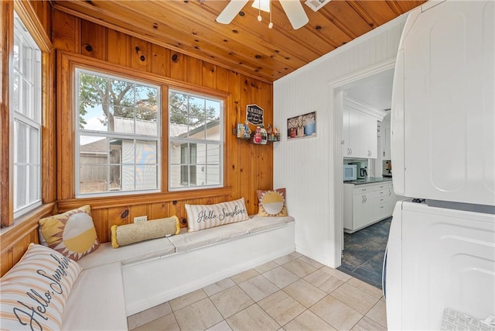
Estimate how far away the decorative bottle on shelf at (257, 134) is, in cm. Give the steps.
Edges: (257, 126), (257, 144)
True size ≈ 25.7 cm
Apparent size = 144 − 126 = 18 px
Focal length ≈ 190 px
Depth = focal length × true size / apparent size = 190 × 25.7 / 18 = 271.3 cm
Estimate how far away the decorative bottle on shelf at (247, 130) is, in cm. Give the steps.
Edges: (246, 121), (248, 139)
True size ≈ 25.5 cm
Apparent size = √((248 − 246)² + (139 − 121)²) = 18 px
Depth = focal length × true size / apparent size = 190 × 25.5 / 18 = 269.2 cm
